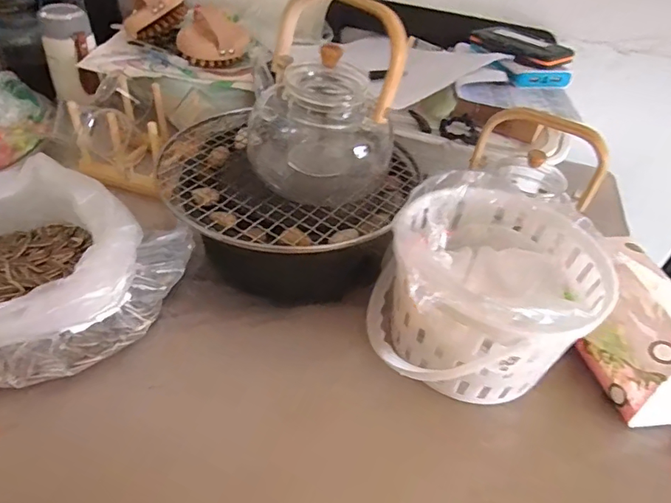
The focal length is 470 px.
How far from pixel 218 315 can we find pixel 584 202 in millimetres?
401

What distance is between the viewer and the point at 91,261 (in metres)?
0.373

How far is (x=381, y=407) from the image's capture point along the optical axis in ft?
1.349

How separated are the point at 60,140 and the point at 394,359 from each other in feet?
1.647

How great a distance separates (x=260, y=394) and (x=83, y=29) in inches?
24.30

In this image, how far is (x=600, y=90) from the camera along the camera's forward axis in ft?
2.666

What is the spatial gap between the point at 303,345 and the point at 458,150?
0.974 ft

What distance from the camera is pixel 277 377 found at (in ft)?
1.344

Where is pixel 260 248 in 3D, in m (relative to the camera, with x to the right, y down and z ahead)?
(-0.063, -0.003, 0.398)

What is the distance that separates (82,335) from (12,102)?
13.00 inches

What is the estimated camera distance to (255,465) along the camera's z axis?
356mm

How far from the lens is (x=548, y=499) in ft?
1.179

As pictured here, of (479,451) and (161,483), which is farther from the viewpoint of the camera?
(479,451)

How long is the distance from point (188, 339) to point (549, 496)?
1.071 ft

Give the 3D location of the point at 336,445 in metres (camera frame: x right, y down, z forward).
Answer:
(0.001, 0.158, 0.381)

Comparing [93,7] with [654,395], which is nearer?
[654,395]

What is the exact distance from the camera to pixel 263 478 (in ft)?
1.153

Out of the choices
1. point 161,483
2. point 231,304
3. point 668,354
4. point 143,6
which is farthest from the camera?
point 143,6

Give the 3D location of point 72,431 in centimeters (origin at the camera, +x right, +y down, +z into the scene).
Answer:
(-19.7, 13.6, 35.1)

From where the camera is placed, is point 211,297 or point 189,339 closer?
point 189,339

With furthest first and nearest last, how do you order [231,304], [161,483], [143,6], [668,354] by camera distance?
[143,6] > [231,304] > [668,354] > [161,483]

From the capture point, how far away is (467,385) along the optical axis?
1.284ft

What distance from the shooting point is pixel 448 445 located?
39.3 centimetres
